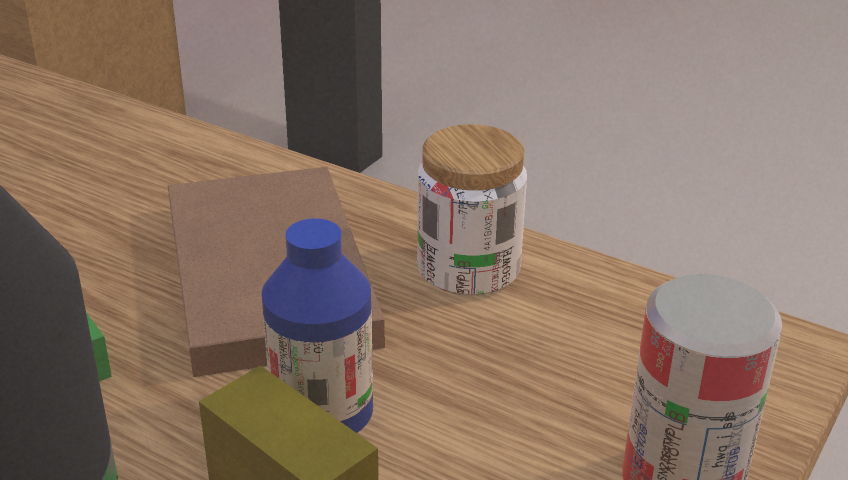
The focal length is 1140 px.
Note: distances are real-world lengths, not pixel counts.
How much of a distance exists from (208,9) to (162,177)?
2045 millimetres

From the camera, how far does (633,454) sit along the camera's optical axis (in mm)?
603

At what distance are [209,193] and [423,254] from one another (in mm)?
176

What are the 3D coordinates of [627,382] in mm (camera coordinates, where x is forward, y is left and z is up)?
(701, -125, -88)

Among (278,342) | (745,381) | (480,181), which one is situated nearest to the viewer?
(745,381)

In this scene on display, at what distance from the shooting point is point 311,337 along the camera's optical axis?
0.610 metres

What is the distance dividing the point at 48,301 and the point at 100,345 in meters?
0.329

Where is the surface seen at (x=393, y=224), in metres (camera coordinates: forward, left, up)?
(0.849, 0.023, 0.012)

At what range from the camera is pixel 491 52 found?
2649mm

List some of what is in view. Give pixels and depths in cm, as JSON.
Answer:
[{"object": "bottle", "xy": [321, 323], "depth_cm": 60.6}, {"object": "can", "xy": [701, 380], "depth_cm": 54.6}]

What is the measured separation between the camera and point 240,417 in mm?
581

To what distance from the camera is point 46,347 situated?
0.364 meters

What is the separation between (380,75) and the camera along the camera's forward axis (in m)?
2.122

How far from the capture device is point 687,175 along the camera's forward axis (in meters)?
2.178

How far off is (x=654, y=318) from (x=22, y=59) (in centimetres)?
168.4

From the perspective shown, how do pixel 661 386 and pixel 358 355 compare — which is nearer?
pixel 661 386

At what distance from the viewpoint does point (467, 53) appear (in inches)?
104.05

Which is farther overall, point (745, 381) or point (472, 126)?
point (472, 126)
